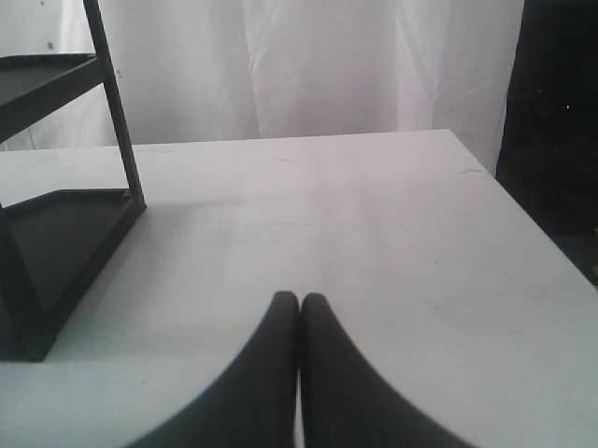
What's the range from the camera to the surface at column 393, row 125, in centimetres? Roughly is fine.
Close to 82 centimetres.
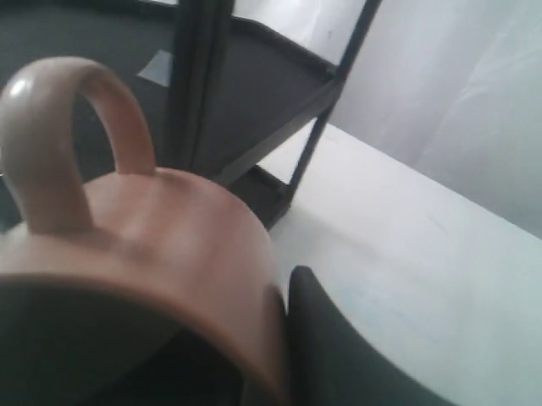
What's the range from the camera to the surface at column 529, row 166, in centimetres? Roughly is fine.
Close to 63 centimetres.
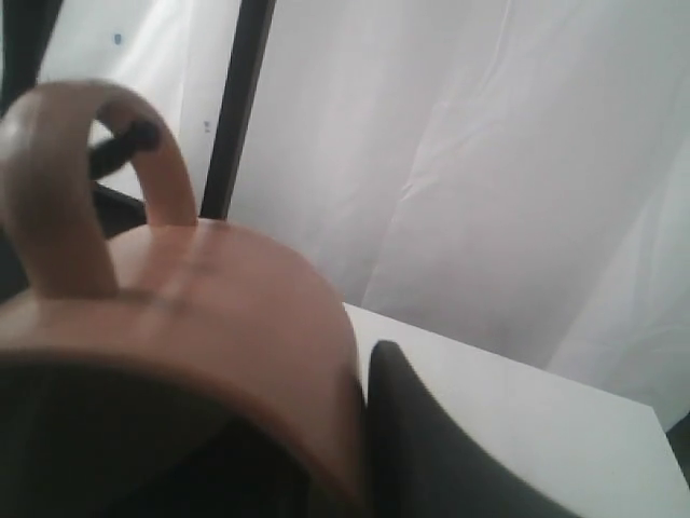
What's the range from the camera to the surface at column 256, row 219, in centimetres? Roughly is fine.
Close to 61 centimetres.
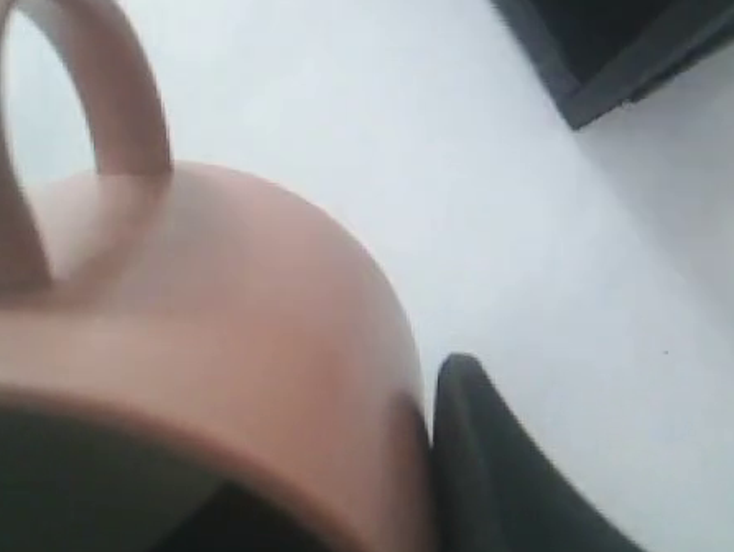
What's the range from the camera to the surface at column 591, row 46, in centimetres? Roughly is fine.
Close to 26 centimetres.
